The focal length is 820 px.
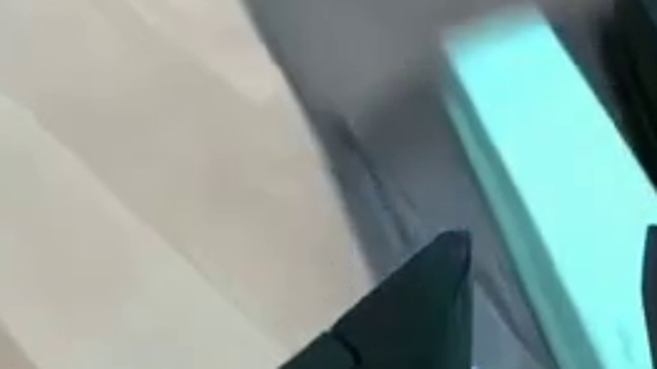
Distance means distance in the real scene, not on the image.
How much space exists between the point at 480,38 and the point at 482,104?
0.076ft

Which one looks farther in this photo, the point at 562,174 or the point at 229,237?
the point at 229,237

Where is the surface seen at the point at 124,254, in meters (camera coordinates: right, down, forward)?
(-0.057, 0.020, 0.251)

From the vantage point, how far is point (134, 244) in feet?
0.825

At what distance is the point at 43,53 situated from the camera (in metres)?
0.289

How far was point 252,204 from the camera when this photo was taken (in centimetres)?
24.8

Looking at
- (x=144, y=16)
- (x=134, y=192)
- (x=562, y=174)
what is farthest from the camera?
(x=144, y=16)

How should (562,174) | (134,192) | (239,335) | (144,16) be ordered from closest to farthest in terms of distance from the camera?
(562,174), (239,335), (134,192), (144,16)

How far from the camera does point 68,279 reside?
25.1cm

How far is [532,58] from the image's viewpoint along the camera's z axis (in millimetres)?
198

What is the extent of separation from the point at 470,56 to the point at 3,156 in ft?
0.506

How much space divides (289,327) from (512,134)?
0.085 meters

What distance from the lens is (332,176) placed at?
0.245 metres

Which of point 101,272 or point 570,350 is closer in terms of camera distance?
point 570,350

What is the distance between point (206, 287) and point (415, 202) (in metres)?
0.063

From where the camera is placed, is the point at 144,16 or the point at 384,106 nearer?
the point at 384,106

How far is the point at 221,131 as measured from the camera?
261mm

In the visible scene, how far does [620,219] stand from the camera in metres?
0.165

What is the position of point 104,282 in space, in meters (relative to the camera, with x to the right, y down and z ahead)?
(-0.062, 0.027, 0.249)

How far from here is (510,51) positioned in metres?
0.201

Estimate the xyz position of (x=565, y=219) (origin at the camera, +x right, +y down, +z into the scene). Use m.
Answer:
(0.051, 0.008, 0.169)

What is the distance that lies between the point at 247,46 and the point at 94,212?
0.226ft

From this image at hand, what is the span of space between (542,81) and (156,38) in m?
0.142
